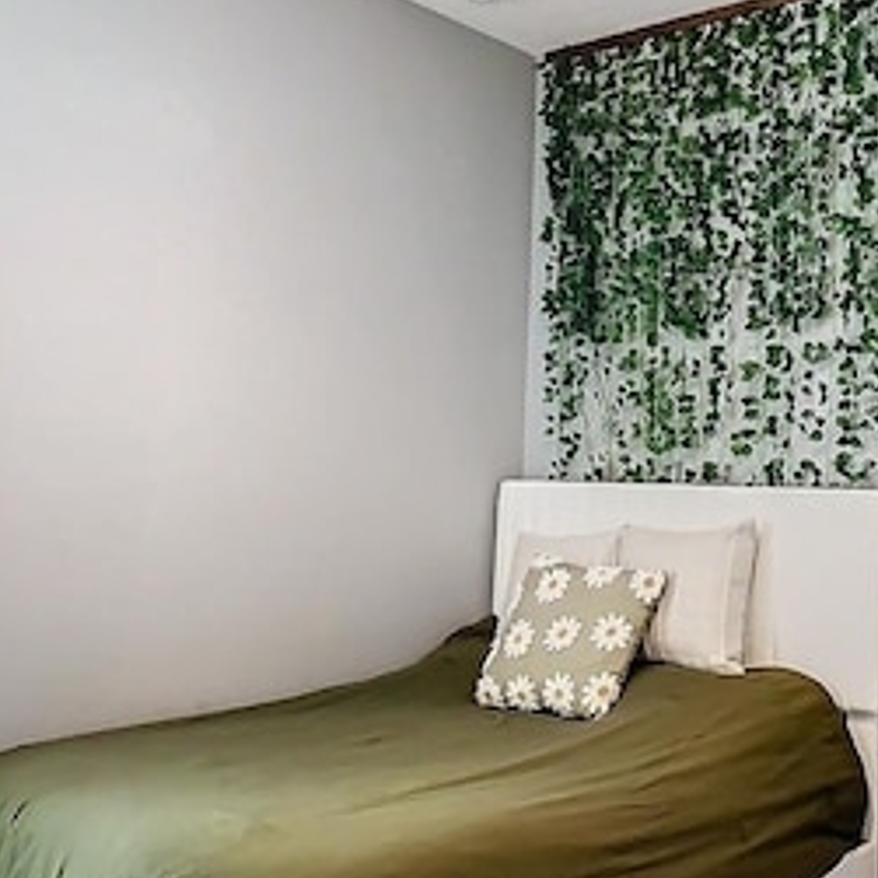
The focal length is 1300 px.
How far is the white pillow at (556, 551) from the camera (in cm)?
386.2
